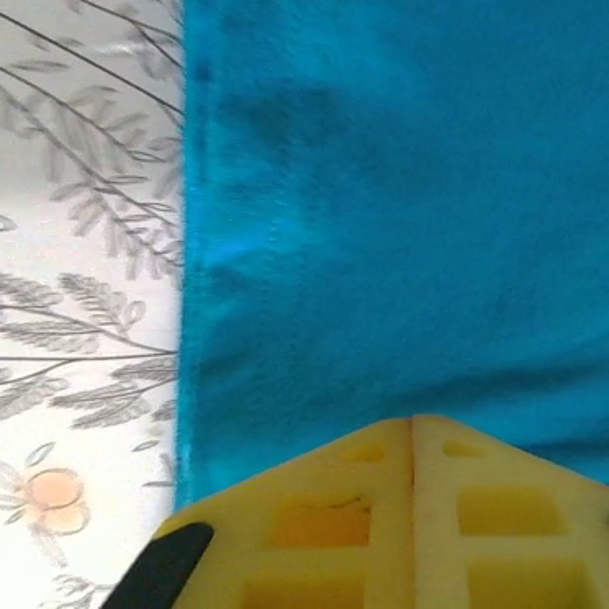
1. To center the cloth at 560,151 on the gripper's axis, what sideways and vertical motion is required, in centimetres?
3.3 cm right, 2.4 cm up
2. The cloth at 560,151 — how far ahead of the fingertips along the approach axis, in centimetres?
about 6.2 cm
